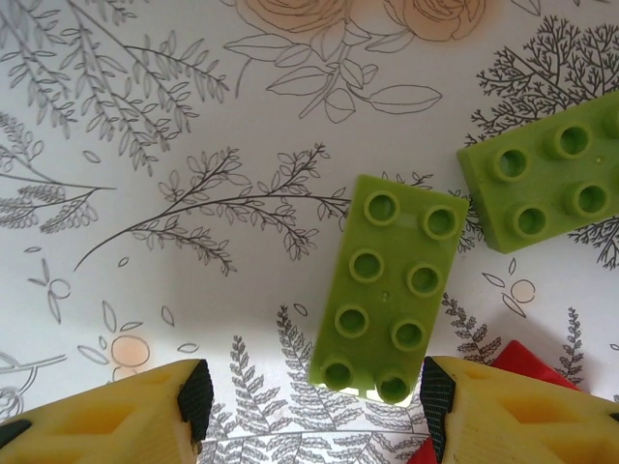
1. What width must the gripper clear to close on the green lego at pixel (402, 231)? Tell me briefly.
Around 30 millimeters across.
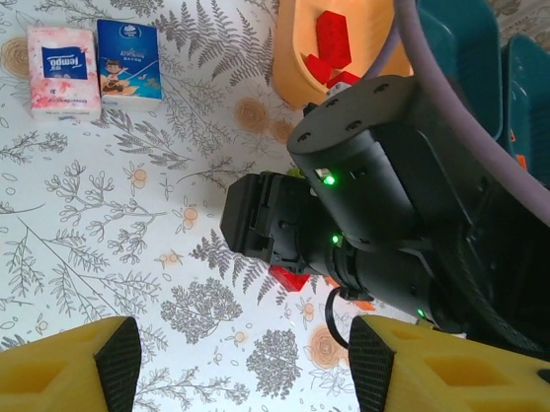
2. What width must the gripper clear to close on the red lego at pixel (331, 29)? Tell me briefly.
Around 37 millimeters across.
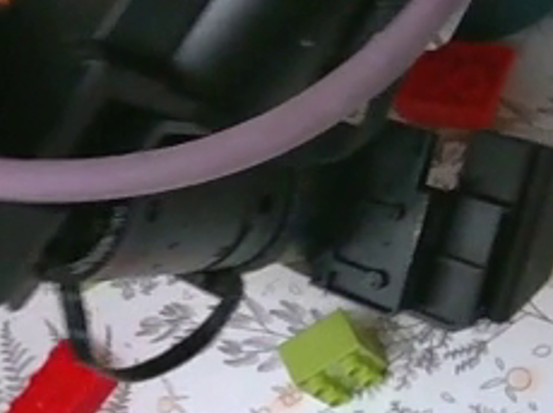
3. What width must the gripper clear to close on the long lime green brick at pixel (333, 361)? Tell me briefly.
Around 34 millimeters across.
